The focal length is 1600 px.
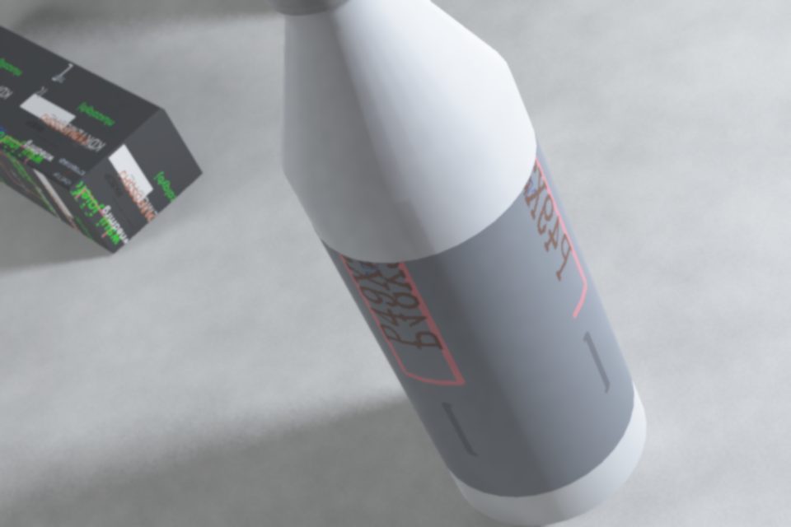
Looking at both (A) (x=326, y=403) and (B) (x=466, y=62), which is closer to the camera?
(B) (x=466, y=62)

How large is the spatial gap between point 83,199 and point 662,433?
244 mm

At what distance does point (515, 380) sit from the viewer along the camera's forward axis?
1.367 feet

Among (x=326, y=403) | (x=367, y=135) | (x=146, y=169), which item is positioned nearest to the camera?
(x=367, y=135)

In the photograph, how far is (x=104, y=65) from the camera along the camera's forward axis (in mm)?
709

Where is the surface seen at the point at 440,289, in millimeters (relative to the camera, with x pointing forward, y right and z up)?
(391, 11, -6)

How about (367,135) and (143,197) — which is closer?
(367,135)

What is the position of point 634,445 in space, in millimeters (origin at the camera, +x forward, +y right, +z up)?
(462, 69, -53)

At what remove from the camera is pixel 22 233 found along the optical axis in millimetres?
646

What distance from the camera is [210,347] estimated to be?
561 millimetres

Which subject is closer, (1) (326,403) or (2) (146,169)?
(1) (326,403)

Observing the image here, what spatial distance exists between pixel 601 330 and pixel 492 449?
0.144 feet

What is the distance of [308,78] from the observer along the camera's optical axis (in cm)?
36.5

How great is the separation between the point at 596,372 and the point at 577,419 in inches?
0.55

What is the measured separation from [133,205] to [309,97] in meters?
0.259

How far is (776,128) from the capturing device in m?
0.537

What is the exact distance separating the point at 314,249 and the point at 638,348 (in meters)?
0.137

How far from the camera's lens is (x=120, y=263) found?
0.611 meters

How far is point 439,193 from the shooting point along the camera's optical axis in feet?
1.215

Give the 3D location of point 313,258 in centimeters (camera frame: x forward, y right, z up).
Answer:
(57.4, -2.9, 0.2)

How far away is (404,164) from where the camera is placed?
1.203ft

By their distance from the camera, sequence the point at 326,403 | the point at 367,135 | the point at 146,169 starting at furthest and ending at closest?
the point at 146,169 > the point at 326,403 > the point at 367,135

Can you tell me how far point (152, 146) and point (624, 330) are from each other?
20.7cm
